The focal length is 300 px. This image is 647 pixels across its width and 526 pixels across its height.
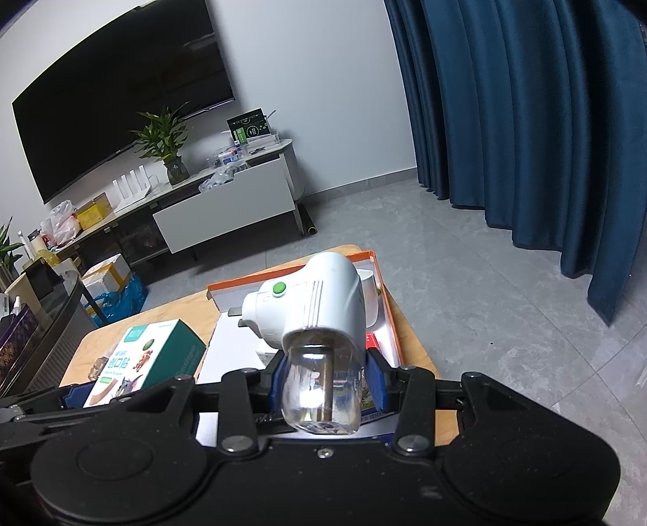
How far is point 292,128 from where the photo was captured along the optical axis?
1.437 meters

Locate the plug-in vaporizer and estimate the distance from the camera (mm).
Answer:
(319, 320), 121 mm

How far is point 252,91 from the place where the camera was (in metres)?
1.282

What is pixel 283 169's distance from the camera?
1.155 metres

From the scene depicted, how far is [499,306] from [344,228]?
0.814 m

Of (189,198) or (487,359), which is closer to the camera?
(487,359)

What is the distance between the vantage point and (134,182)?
4.379 ft

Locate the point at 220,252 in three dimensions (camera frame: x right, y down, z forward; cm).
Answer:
(-55.0, -16.9, 149.4)

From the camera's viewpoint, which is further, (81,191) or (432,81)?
(81,191)

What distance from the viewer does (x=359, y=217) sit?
4.778 feet

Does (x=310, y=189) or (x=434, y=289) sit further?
(x=310, y=189)

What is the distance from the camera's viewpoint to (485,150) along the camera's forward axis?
97.2 cm

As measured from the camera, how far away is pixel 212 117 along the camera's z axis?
131.8cm

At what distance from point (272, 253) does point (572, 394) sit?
1247 mm

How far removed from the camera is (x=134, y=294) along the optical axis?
1226 mm

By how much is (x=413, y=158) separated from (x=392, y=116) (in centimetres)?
29.1

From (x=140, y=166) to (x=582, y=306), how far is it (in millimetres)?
1987

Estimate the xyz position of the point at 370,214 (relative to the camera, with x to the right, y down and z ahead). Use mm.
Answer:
(216, -348, 1453)
